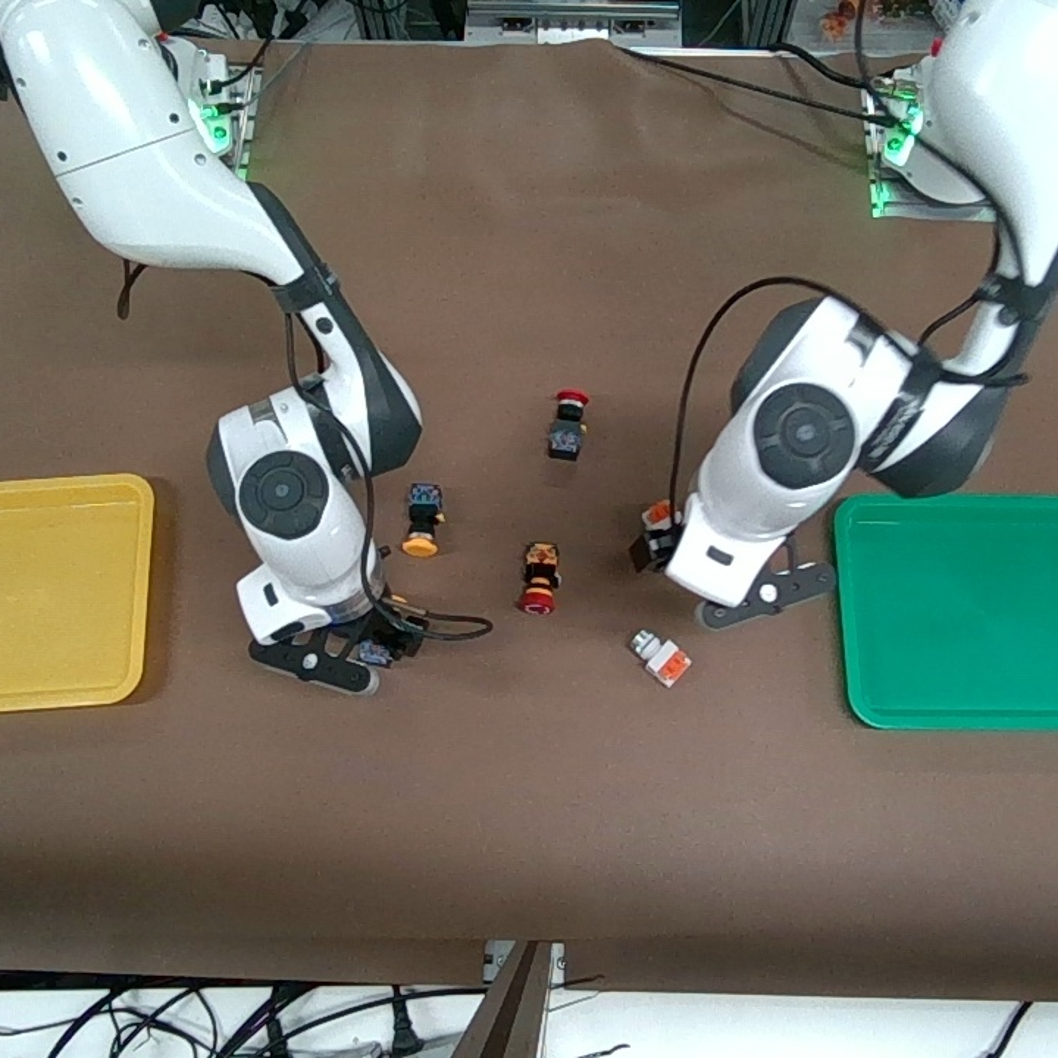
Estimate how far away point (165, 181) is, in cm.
68.2
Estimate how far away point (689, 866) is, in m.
0.993
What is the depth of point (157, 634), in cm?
106.7
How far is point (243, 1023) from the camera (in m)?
0.937
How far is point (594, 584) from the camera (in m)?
1.088
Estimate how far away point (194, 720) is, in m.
1.038
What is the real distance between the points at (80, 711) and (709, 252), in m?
0.922
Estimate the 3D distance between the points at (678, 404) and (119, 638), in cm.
69.3
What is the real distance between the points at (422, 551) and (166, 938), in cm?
47.2
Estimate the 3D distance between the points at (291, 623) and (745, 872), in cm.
52.8
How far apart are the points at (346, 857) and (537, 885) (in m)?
0.200
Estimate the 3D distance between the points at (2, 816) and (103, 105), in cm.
74.1
